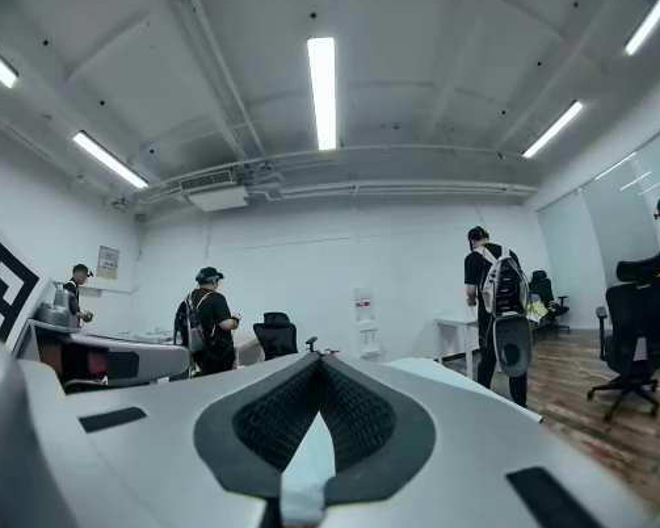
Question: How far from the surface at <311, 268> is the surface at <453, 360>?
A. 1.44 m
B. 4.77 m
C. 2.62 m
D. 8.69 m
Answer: C

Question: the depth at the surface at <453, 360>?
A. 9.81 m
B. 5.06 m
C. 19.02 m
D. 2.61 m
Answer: D

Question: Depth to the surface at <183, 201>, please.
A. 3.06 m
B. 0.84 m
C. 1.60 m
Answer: A

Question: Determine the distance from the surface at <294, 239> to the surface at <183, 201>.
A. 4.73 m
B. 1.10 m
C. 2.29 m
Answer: C

